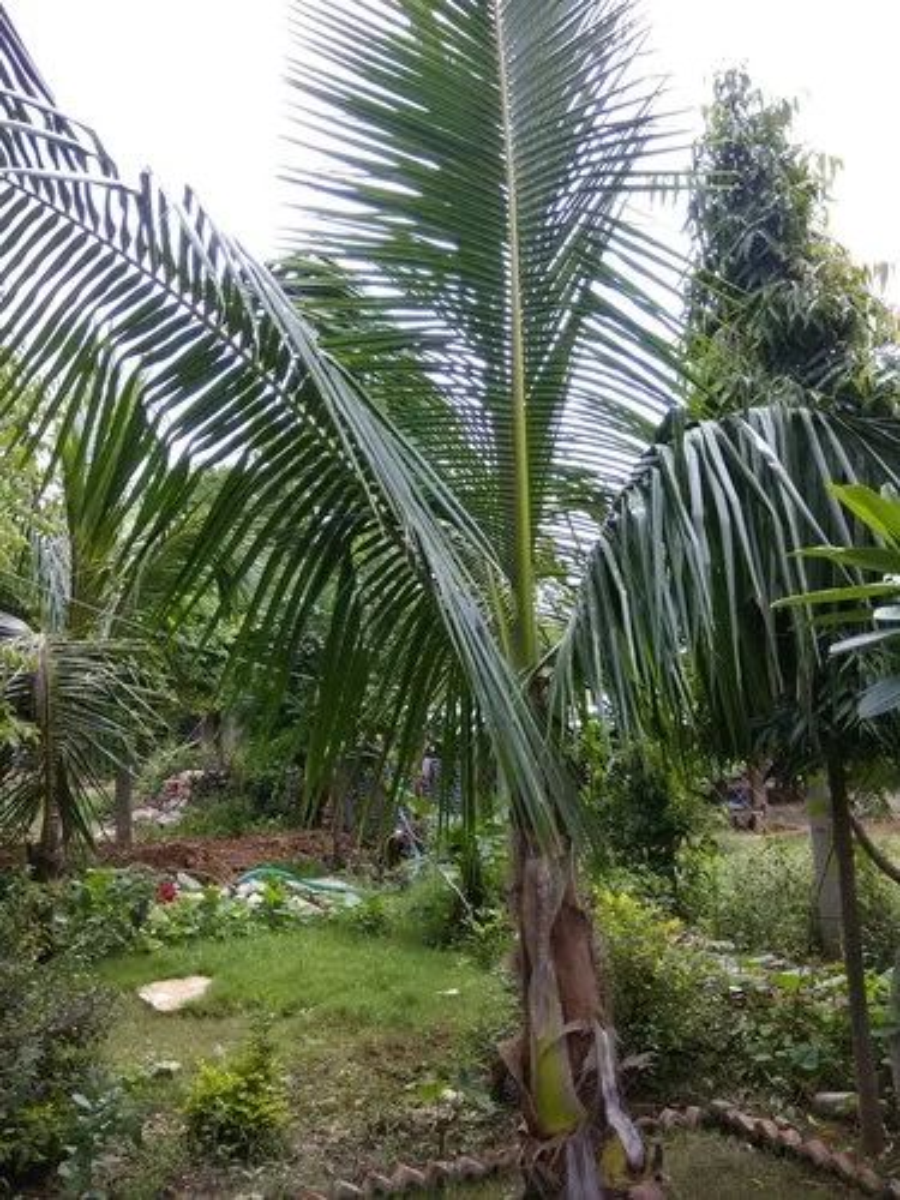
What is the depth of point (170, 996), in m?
6.184
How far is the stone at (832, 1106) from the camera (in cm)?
426.2
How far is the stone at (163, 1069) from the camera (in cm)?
482.8
